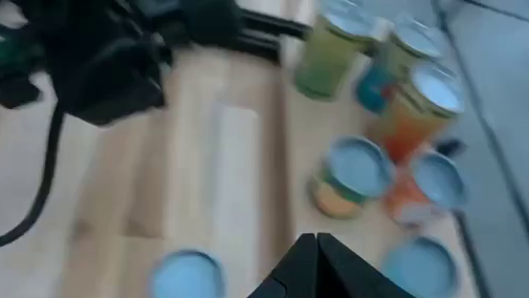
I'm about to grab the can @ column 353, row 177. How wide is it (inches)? 2.1
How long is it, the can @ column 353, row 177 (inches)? 3.3
